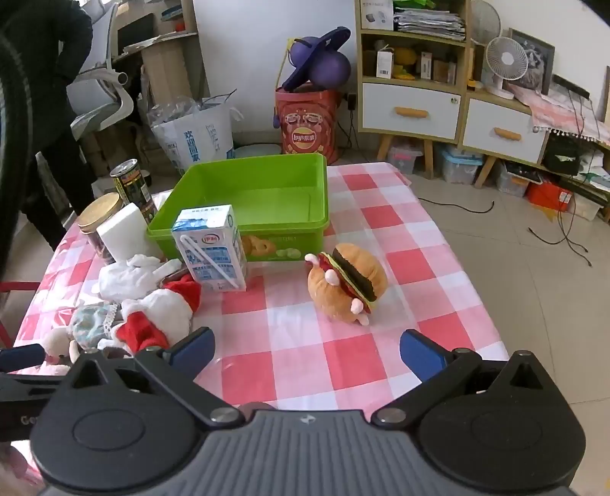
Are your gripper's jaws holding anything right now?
No, nothing.
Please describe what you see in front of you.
A black gripper with blue pads faces a table with a pink-and-white checkered cloth holding a green bin, a burger-shaped plush, a blue-and-white box, containers and soft toys, with shelves, drawers and fans in the room behind.
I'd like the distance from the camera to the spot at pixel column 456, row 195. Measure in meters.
0.997 meters.
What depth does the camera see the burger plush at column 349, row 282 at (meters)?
0.259 meters.
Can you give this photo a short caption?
Gripper facing a cluttered checkered table
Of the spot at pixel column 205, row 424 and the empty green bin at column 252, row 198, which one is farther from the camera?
The empty green bin at column 252, row 198.
